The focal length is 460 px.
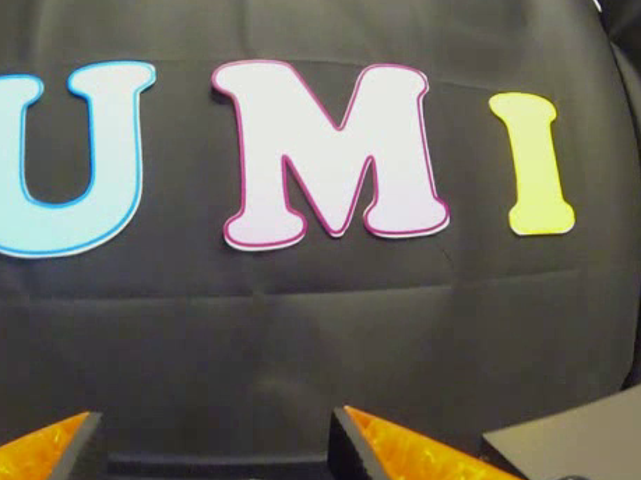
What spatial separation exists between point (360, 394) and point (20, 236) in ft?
1.789

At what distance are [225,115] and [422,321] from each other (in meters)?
0.453

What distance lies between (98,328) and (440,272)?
506 mm

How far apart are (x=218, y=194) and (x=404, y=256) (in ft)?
0.955

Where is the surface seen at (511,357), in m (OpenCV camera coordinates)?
(0.342, 0.229, 0.727)

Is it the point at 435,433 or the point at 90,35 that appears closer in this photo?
the point at 90,35

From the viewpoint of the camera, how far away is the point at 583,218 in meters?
0.780

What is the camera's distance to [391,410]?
65.5cm

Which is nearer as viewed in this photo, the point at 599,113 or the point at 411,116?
the point at 411,116

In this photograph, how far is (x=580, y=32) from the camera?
0.812 meters

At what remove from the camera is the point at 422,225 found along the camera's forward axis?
27.31 inches

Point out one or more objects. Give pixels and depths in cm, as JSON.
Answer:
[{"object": "black cloth wall", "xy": [208, 330], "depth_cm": 58.1}]

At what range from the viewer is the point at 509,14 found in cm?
79.1

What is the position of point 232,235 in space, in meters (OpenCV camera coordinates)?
(-0.117, -0.007, 0.602)

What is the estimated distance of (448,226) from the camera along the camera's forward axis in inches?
27.87

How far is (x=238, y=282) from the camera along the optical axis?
1.967 feet

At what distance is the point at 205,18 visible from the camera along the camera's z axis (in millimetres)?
614

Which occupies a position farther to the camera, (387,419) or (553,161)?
(553,161)
